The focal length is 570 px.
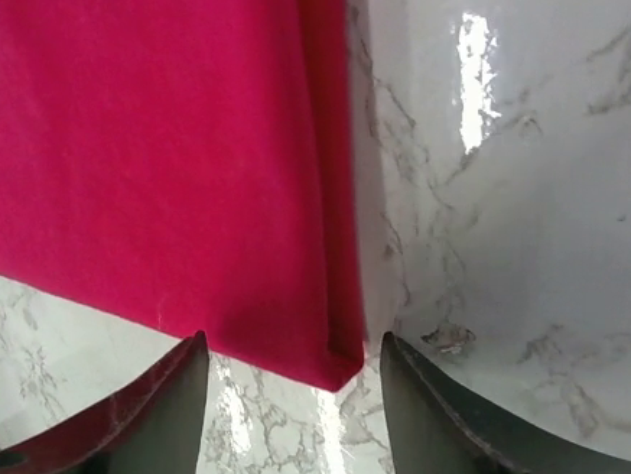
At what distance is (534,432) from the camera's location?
0.084 metres

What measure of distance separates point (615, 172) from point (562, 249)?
0.71 inches

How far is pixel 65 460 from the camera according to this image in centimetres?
7.2

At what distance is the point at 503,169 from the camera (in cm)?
11.5

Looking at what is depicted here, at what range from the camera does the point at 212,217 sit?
14.9 centimetres

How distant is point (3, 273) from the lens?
23.2 cm

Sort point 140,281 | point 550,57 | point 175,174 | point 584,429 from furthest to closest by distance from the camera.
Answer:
point 140,281 → point 175,174 → point 584,429 → point 550,57

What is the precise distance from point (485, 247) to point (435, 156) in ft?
0.074

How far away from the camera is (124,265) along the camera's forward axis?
0.178 metres

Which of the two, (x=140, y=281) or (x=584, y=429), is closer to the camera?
(x=584, y=429)

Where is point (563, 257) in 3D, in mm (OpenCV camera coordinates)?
(50, 4, 114)

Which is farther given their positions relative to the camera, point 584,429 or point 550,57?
point 584,429

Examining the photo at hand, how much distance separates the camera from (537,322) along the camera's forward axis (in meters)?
0.122

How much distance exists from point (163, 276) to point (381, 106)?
84mm

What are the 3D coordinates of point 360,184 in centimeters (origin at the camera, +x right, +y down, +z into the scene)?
(1.1, -1.3, 13.7)

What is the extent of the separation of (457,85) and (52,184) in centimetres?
13.8

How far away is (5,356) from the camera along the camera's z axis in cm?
34.5

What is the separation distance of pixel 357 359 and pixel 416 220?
0.148 ft

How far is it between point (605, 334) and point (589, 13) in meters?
0.061

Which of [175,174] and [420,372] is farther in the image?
[175,174]

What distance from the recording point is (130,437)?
8.1 centimetres

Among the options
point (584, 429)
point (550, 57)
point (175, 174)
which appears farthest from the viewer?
point (175, 174)

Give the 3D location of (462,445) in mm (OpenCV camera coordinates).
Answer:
(21, 29, 78)
